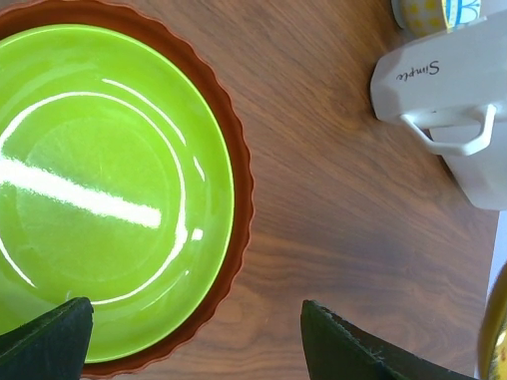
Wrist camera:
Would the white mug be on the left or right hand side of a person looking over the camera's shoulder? Right.
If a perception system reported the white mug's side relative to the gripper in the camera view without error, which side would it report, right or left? Right.
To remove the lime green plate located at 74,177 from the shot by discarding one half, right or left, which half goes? Left.
